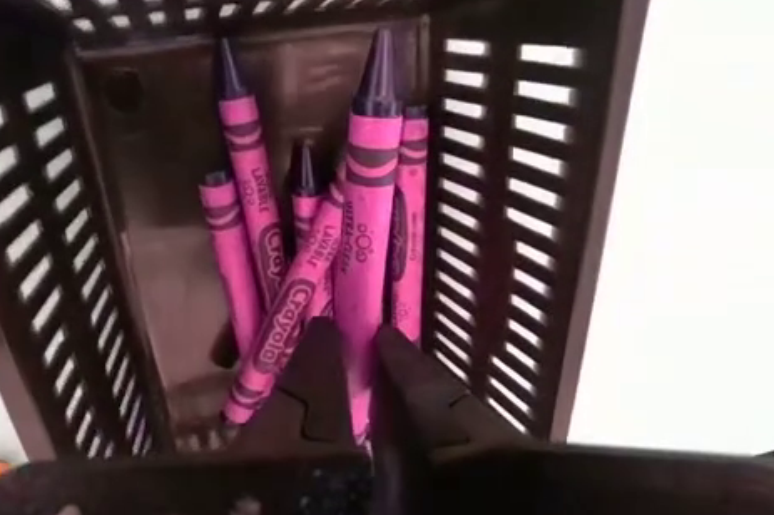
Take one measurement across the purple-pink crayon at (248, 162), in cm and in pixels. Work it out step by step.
Physical span ≈ 6.0 cm
Edge pixels: (223, 40), (276, 294)
Apparent span = √((276 - 223)² + (294 - 40)²) = 259 px
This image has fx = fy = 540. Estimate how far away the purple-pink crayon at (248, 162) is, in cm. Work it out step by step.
Depth = focal length · physical span / apparent span = 540 · 6.0 / 259 = 12.5 cm
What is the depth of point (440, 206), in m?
0.15
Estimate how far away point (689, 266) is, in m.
0.20
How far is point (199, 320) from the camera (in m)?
0.16
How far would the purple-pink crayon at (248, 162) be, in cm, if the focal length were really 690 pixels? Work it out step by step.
Depth = focal length · physical span / apparent span = 690 · 6.0 / 259 = 16.0 cm
